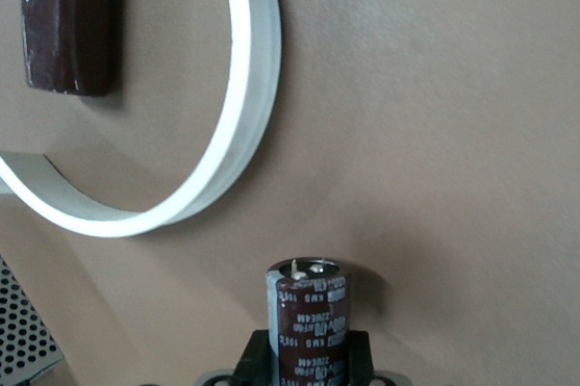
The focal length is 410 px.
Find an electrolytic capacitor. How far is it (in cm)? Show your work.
Position in the image: (307, 331)
Edge pixels: (269, 331), (347, 331)
Apparent size = 347 - 269 = 78 px
True size ≈ 2.7 cm
Depth = focal length · true size / apparent size = 410 · 2.7 / 78 = 14.2 cm
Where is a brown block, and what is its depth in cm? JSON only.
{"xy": [69, 23], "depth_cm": 16.3}
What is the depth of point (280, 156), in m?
0.17
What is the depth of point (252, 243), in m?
0.18
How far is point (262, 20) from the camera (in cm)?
14.3
